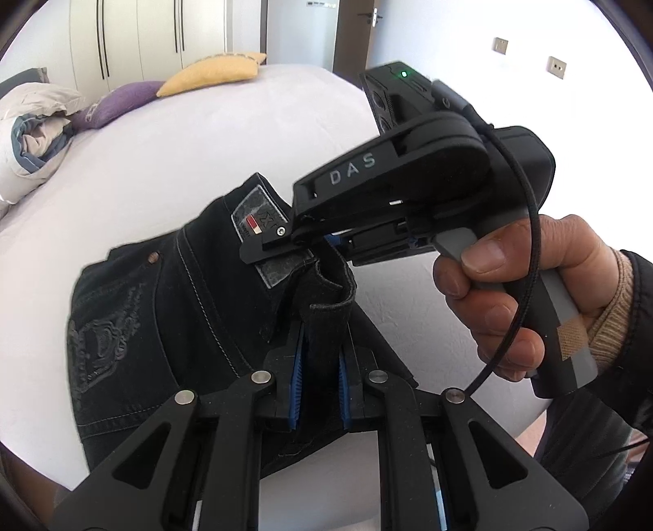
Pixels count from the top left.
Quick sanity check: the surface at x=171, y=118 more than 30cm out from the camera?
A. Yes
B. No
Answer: A
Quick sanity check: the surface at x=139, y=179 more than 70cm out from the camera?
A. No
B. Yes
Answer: A
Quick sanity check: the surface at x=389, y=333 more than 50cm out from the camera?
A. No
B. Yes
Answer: A
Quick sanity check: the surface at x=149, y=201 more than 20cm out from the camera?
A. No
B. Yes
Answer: B
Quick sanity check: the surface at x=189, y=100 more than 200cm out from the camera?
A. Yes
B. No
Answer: B
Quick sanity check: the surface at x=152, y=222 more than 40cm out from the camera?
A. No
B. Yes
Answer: A
